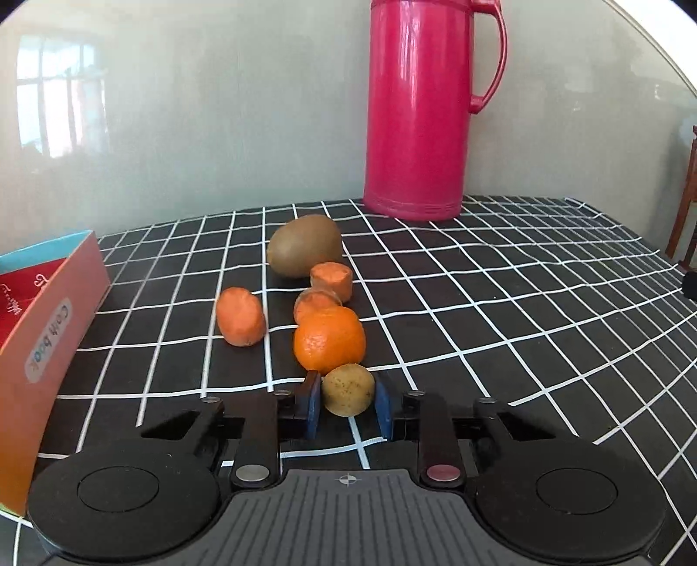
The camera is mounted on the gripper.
### Suppose you skip the orange fruit at column 330, row 337 except when it is nearer the camera than the kiwi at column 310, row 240. Do you skip the orange fruit at column 330, row 337?
no

### Suppose a laser rangefinder on the camera measures both. Which reflection returns later, the kiwi or the small round tan fruit at column 347, row 385?
the kiwi

